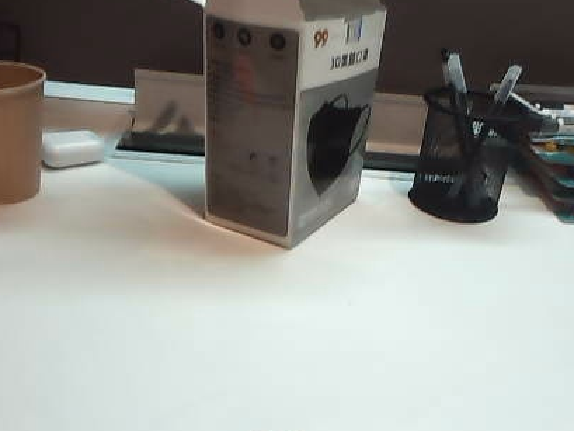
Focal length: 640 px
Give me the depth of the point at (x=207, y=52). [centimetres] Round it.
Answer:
About 45 cm.
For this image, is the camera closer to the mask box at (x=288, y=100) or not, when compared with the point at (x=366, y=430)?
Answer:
No.
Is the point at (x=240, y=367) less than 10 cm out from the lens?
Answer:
No.
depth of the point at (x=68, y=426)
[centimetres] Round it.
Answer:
About 32 cm.
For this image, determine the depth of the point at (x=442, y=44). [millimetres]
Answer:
About 695 mm.
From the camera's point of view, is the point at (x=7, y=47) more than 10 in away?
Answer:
Yes.
